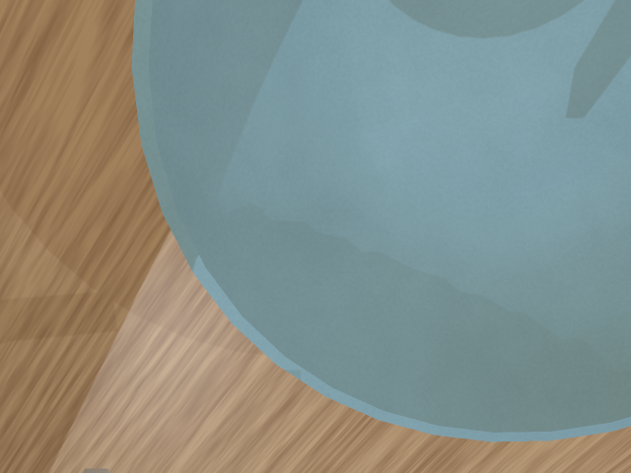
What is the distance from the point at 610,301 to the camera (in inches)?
6.70

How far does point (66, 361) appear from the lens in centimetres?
20.0

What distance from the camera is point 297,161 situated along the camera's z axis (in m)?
0.16

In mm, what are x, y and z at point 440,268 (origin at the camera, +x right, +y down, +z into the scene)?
(34, 9, 175)

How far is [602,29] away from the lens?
0.510 feet

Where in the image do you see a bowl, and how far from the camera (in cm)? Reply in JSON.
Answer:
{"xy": [459, 199], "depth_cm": 17.4}

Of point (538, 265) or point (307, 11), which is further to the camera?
point (538, 265)

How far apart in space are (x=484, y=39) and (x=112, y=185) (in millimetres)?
103

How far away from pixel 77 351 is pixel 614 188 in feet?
0.53

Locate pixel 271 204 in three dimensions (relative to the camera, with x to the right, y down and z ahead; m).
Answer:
(-0.010, -0.008, 0.154)

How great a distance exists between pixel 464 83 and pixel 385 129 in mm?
22

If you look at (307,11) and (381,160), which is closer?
(307,11)

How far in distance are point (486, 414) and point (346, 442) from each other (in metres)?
0.07

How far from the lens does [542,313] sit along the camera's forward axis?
173 millimetres

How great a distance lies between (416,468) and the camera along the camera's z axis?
0.728ft

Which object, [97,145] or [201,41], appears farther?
[97,145]

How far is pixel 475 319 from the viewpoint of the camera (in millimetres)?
172

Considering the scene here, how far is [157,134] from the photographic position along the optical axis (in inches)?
4.88
